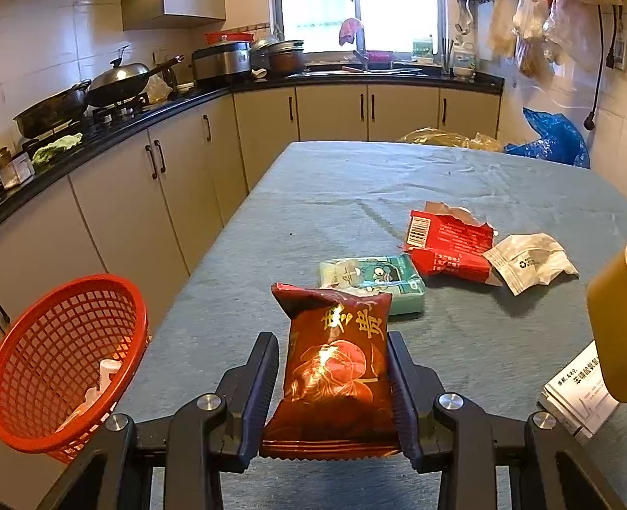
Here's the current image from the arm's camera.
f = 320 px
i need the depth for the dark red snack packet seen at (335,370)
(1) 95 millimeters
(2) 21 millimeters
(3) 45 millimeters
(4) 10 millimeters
1
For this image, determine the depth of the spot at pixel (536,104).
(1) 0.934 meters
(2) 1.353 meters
1
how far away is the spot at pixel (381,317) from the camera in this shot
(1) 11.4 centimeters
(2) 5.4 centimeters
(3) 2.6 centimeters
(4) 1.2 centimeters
1
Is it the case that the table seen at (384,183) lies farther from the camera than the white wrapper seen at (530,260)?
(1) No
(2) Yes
2
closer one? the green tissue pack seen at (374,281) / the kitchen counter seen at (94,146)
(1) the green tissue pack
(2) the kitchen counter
1
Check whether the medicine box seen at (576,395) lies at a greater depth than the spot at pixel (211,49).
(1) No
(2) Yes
1
